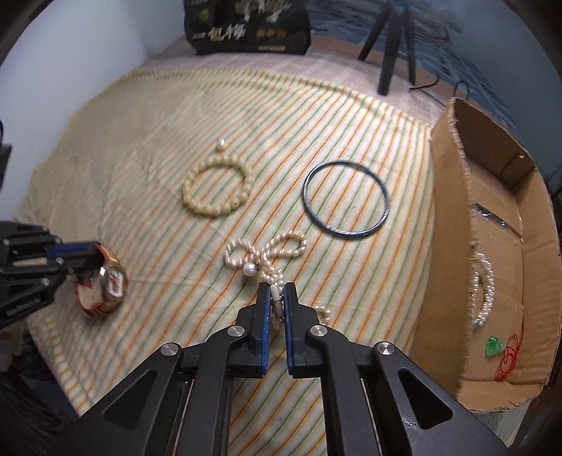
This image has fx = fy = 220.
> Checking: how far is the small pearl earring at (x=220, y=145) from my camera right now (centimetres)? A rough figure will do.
~18 cm.
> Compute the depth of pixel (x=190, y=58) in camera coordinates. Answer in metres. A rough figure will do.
~0.30 m.
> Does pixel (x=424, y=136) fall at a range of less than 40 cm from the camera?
Yep.
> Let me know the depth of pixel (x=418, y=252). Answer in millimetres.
~138 mm.
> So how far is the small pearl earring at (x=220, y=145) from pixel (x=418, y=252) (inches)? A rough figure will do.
~8 in.
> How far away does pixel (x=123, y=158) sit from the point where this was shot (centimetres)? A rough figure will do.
~20 cm.
